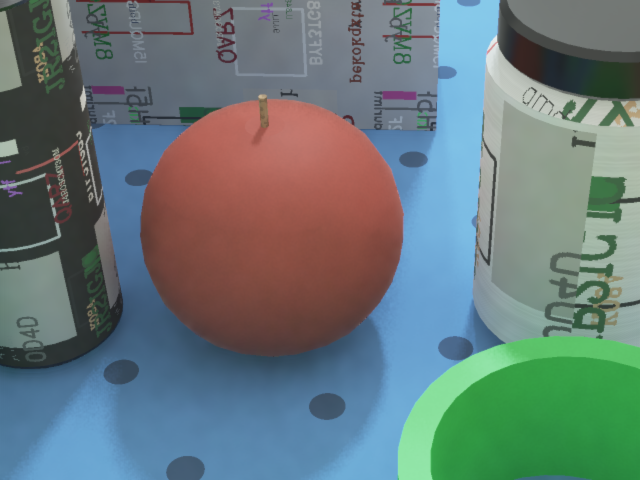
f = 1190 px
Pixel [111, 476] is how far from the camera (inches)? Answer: 13.9 inches
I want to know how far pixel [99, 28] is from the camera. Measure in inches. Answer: 18.8 inches
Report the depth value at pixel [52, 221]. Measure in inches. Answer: 14.0 inches
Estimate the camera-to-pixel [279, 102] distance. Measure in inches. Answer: 14.7 inches
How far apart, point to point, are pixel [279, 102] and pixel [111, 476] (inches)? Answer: 4.9 inches
